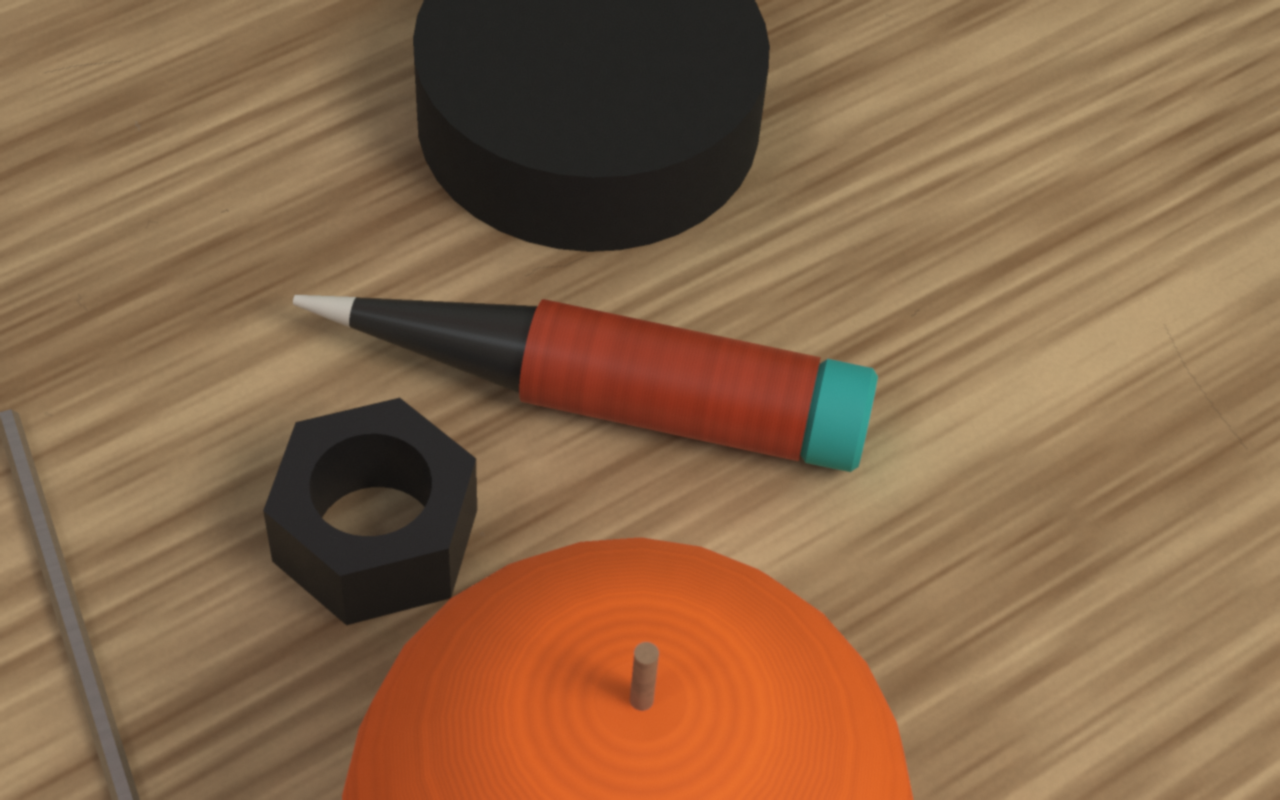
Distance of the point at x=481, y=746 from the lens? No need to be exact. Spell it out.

Two hundred twenty-six millimetres.

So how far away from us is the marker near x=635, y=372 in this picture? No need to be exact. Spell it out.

Three hundred seven millimetres.

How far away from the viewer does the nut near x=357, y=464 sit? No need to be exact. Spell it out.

Three hundred five millimetres.

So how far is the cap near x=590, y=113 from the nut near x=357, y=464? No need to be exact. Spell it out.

Sixty-six millimetres.

